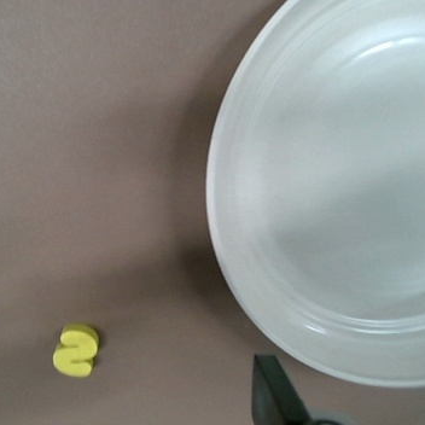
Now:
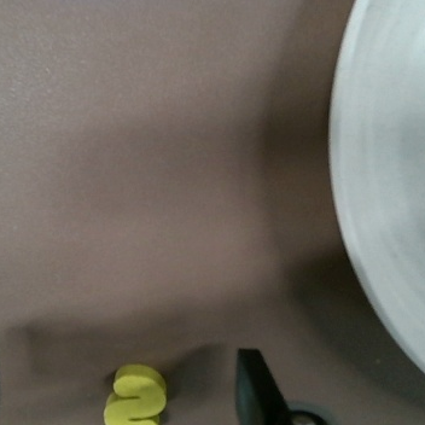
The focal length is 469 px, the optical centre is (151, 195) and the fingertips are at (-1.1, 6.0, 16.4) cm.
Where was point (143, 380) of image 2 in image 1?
[81, 335]
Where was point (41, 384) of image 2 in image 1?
[9, 333]
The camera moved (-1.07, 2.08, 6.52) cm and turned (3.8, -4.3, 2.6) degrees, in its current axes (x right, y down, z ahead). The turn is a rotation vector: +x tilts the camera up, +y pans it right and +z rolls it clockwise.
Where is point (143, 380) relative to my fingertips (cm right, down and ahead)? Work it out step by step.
Same point in image 1: (81, 335)
Lens distortion: small
Without the rotation = (81, 335) rotated by (-3.8, 4.3, -2.6) degrees = (123, 371)
Shift in x = 123 - 143 = -20 px
Pixels from centre = 123 - 151 = -28 px
Depth = (focal length * move right - pixels from centre * move ahead) / shift = (469 * (-1.07) - (-28) * 6.52) / (-20) = (-501.83 - (-182.56)) / (-20) = -319.27 / (-20) = 16.0 cm
Right of the camera = (x - centre x) * depth / focal length = (143 - 151) * 16.0 / 469 = -0.3 cm
Down from the camera = (y - centre y) * depth / focal length = (380 - 195) * 16.0 / 469 = 6.3 cm
Offset = (right, down, depth) - fingertips = (-0.3, 6.3, 16.0) - (-1.1, 6.0, 16.4) = (0.8, 0.3, -0.4) cm
Between the fingers? yes
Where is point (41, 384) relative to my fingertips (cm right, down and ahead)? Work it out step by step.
Same point in image 1: (9, 333)
Lens distortion: small, but there's too little parallax to triangulate reliably
Estimated depth ≈ 16.8 cm
Right of the camera = (x - centre x) * depth / focal length = (41 - 151) * 16.8 / 469 = -3.9 cm
Down from the camera = (y - centre y) * depth / focal length = (384 - 195) * 16.8 / 469 = 6.8 cm
Offset = (right, down, depth) - fingertips = (-3.9, 6.8, 16.8) - (-1.1, 6.0, 16.4) = (-2.8, 0.8, 0.4) cm
Between the fingers? maybe
